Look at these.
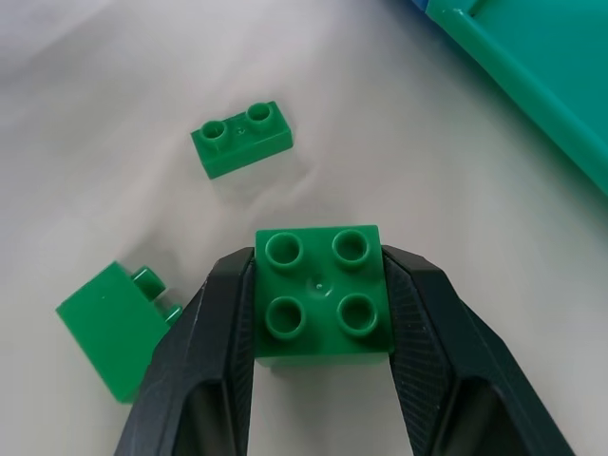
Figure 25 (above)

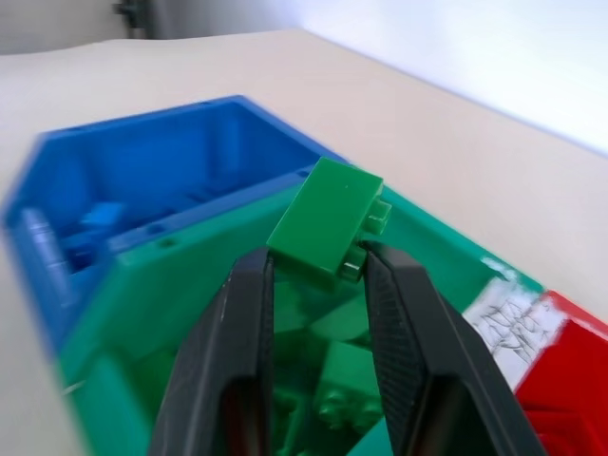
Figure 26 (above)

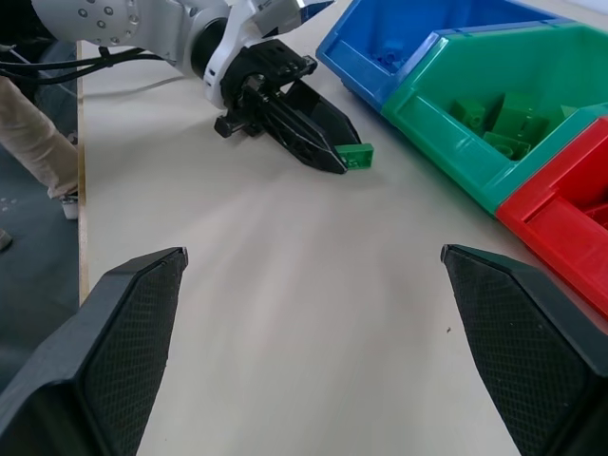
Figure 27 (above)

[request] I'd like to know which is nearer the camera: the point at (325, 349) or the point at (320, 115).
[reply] point at (325, 349)
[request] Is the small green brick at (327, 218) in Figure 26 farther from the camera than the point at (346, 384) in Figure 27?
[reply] No.
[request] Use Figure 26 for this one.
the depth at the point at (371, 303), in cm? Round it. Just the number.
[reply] 9
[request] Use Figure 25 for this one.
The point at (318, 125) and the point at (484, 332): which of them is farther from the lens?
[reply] point at (318, 125)
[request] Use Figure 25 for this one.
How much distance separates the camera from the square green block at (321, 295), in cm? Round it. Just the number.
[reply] 9
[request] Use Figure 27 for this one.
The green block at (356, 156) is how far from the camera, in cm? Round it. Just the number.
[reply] 27
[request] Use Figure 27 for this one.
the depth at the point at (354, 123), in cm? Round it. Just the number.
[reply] 32
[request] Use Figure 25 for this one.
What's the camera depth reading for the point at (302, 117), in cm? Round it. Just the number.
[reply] 15
